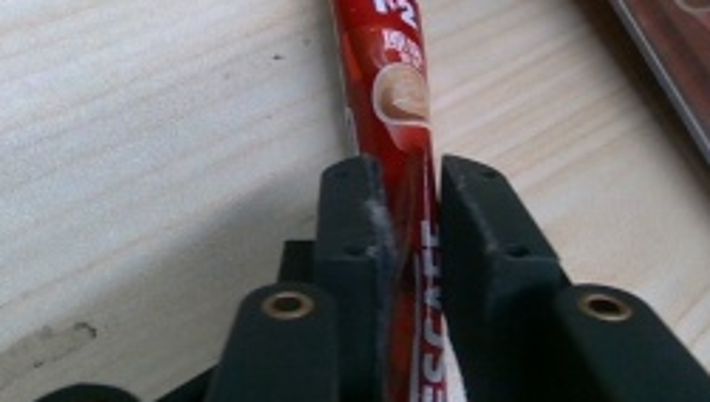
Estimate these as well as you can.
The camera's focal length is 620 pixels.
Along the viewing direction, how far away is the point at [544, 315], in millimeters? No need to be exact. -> 72
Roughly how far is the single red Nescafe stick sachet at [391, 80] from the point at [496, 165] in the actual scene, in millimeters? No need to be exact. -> 42
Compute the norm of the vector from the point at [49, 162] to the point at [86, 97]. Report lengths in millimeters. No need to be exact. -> 15
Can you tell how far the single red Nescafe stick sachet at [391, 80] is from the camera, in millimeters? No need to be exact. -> 103
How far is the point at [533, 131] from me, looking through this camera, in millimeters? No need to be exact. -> 139
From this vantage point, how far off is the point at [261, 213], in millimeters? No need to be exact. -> 119
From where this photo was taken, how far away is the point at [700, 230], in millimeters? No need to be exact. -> 142
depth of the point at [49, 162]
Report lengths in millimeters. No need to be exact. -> 112
